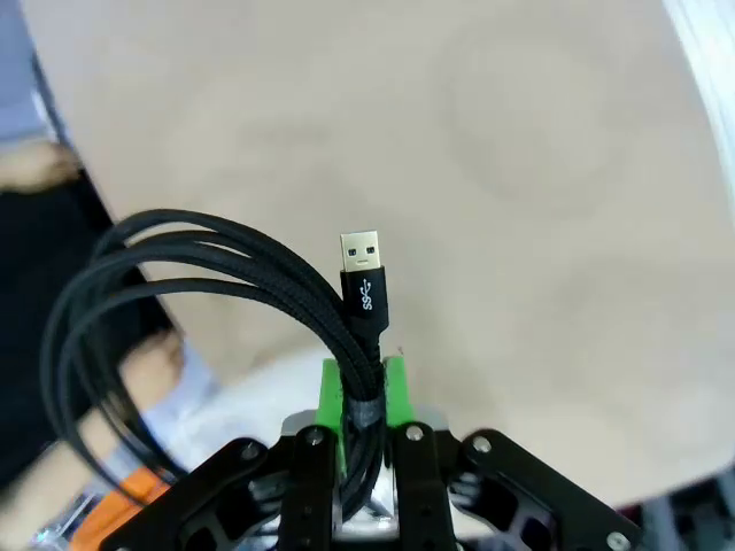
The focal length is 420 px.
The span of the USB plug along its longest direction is 44 millimeters.
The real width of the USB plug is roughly 14 millimeters.
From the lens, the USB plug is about 133 millimeters away.
